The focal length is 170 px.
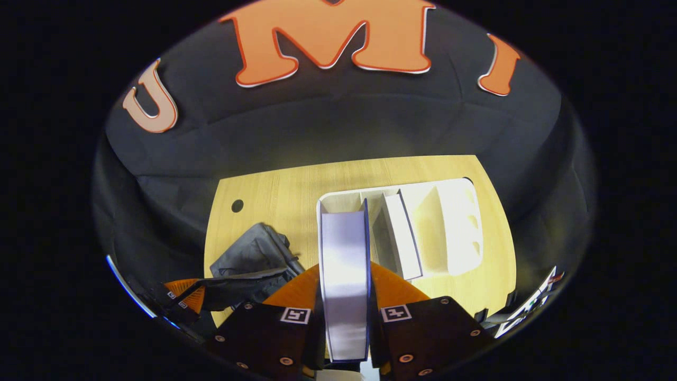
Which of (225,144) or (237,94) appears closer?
(237,94)

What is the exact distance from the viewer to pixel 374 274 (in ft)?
0.371

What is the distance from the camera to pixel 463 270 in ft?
0.833

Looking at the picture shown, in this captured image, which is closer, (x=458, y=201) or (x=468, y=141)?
(x=458, y=201)

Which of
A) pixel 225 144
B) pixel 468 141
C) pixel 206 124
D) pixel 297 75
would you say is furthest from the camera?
pixel 468 141

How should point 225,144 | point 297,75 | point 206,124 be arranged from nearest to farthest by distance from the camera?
point 297,75
point 206,124
point 225,144

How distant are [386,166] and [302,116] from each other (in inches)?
14.15

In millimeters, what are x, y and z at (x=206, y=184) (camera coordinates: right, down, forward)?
(-624, -51, 606)

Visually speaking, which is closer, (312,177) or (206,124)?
(206,124)

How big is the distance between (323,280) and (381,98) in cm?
37.7

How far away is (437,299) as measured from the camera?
0.063 meters

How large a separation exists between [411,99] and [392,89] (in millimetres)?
59

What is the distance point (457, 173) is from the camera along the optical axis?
1.800 feet

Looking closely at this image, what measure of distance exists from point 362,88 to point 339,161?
32.9 cm

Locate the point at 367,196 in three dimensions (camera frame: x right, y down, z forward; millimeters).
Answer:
(56, 4, 340)

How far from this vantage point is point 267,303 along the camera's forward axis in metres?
0.072

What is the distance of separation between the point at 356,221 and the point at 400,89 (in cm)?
33.3

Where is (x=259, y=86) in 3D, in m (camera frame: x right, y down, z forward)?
(-0.153, -0.233, 0.230)

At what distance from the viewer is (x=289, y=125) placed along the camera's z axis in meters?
0.366

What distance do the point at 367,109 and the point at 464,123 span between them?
12.50 inches

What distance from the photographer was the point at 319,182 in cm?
56.2

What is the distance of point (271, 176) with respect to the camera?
1.940 ft

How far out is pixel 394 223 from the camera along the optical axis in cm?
24.4
